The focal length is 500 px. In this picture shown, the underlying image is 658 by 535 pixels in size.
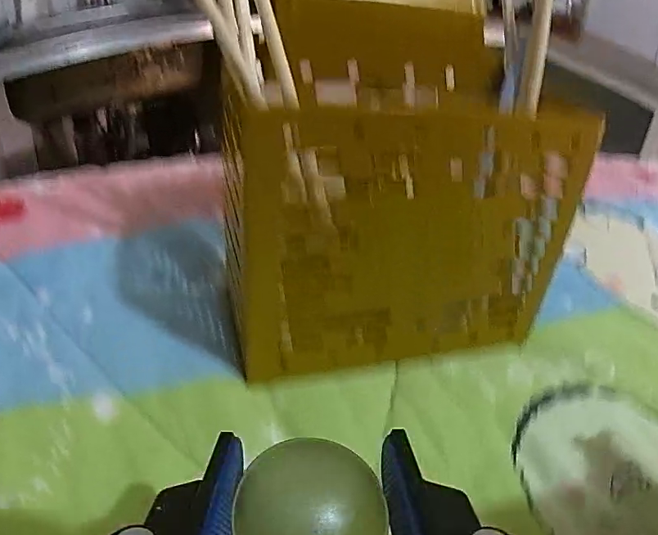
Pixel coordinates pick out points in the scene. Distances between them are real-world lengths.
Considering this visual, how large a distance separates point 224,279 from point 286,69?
0.383ft

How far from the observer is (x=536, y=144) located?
185mm

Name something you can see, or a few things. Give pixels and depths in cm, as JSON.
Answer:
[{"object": "slotted yellow holder", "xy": [391, 244], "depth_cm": 19.5}]

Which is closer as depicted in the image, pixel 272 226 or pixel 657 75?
pixel 272 226

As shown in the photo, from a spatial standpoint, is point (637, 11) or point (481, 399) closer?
point (481, 399)

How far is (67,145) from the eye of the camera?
4.221ft

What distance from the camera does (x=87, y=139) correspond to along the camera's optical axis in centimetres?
126.9

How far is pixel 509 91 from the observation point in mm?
234

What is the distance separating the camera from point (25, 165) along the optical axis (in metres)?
1.29

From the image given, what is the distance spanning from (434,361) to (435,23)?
0.539 feet

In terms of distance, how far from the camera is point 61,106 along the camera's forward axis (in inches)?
34.44

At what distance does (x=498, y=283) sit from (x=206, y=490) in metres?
0.17

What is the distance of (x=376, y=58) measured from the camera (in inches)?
8.80

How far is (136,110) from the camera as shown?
1.10 meters

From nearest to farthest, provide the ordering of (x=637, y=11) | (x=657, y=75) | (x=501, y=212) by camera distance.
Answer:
(x=501, y=212), (x=657, y=75), (x=637, y=11)

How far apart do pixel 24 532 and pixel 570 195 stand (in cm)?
26.6

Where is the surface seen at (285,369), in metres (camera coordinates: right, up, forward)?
(-0.019, -0.045, 0.220)

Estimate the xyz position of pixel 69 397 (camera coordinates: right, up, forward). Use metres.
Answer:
(-0.114, -0.055, 0.197)
